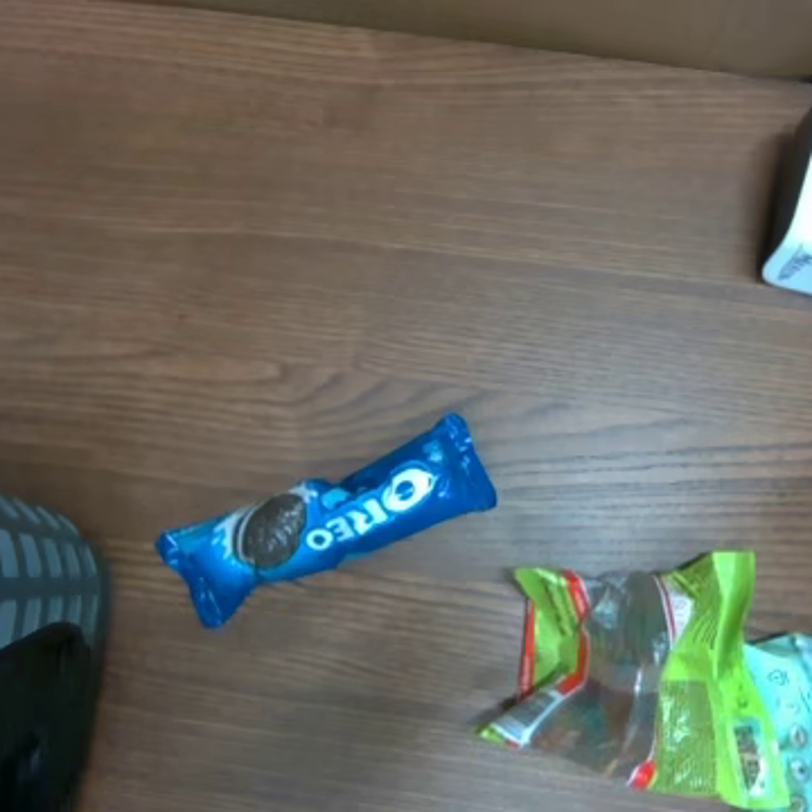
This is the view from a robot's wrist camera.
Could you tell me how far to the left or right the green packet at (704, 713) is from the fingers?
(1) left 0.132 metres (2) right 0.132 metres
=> (2)
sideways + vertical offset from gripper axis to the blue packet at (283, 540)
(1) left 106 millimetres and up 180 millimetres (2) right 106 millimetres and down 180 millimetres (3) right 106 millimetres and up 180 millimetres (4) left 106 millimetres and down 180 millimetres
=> (4)
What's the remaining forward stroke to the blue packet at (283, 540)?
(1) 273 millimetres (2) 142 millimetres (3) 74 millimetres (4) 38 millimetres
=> (1)
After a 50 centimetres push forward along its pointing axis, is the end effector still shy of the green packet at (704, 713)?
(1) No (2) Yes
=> (1)
